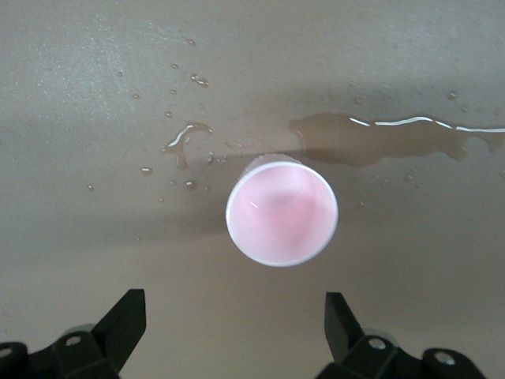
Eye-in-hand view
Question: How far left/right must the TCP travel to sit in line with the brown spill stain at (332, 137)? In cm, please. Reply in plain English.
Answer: Maybe 8.1 cm to the right.

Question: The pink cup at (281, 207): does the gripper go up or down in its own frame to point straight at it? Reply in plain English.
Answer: Shift up.

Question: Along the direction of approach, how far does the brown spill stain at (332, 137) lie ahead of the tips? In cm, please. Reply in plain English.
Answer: 12.4 cm from the fingertips.

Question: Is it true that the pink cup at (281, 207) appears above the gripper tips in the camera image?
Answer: Yes.

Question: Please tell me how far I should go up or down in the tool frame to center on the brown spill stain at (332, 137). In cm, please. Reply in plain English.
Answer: It's 10.2 cm up.

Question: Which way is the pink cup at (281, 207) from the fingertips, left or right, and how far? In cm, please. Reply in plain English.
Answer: 3.5 cm to the right, roughly.

